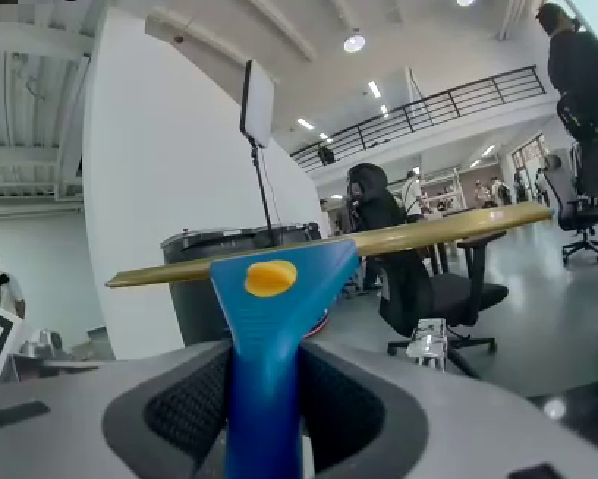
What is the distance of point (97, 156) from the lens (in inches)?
23.83

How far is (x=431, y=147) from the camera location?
4.746m

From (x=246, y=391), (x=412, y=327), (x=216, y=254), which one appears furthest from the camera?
(x=216, y=254)

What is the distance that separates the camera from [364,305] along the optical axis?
2531mm

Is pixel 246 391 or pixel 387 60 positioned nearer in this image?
pixel 246 391

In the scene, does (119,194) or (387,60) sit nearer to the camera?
(119,194)

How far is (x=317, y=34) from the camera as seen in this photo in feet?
14.781

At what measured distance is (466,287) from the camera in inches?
39.28

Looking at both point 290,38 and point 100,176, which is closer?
point 100,176

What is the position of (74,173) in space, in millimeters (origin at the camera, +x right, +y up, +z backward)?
(-2908, 884, -1961)

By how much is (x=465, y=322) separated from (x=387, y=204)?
62.9 cm

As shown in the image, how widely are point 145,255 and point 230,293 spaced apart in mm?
836

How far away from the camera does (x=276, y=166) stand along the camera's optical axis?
338.8cm

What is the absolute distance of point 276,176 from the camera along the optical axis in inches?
128.20

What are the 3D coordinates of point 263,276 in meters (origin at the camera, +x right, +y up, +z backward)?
(-0.019, -0.019, -0.115)

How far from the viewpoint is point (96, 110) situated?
1.960 feet

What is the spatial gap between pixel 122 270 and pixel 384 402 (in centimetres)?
88.7

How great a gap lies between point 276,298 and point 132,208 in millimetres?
888

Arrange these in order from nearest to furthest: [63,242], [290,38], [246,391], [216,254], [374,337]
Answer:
[246,391]
[216,254]
[374,337]
[63,242]
[290,38]

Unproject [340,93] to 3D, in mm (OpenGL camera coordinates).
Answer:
(1246, 4006, -5489)

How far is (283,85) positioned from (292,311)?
743.4 centimetres

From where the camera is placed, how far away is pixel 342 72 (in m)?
5.148

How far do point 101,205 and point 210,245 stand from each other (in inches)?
24.43
